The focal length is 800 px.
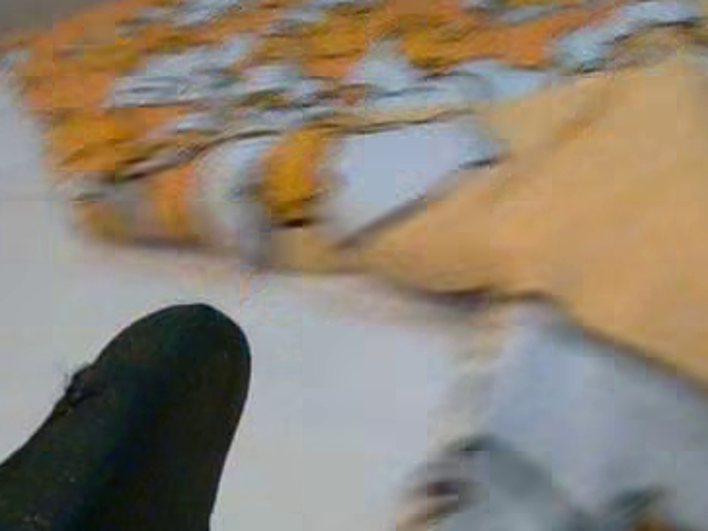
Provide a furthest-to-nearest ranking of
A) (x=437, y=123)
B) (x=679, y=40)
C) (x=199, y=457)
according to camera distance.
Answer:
(x=679, y=40) → (x=437, y=123) → (x=199, y=457)

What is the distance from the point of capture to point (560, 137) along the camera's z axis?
1.507ft

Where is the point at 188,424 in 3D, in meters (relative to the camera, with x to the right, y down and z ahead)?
(-0.017, 0.016, 0.084)

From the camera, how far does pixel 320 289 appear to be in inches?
19.96

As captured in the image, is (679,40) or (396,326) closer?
(396,326)

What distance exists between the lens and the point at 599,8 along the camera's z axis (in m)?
0.75

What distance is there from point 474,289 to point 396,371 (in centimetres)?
6.1

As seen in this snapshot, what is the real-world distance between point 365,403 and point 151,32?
32.29 inches

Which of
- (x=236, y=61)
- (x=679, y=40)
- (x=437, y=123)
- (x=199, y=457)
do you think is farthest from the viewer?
(x=236, y=61)

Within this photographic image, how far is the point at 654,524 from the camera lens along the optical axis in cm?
32.7

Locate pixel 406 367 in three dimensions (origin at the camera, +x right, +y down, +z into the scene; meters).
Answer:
(0.028, 0.055, 0.426)

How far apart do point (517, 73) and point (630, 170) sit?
0.30 meters

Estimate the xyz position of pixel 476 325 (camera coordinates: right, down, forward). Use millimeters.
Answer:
(68, 33, 437)

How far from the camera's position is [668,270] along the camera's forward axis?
1.145ft

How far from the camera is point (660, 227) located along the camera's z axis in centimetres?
36.2

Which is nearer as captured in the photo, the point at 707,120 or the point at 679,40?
the point at 707,120

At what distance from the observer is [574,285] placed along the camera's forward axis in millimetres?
360

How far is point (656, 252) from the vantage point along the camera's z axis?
355 millimetres

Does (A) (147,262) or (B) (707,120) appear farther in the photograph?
(A) (147,262)

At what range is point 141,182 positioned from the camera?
23.72 inches

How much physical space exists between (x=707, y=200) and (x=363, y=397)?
0.20m

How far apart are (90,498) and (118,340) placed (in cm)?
2.9

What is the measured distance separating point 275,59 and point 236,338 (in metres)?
0.79
